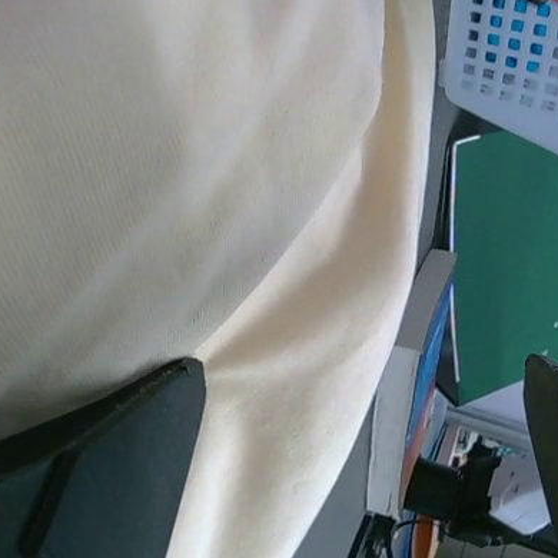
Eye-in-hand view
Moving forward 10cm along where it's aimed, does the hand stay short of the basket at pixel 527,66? Yes.
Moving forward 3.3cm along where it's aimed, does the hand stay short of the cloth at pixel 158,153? No.
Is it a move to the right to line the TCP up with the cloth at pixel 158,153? No.
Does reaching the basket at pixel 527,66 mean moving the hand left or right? Right.
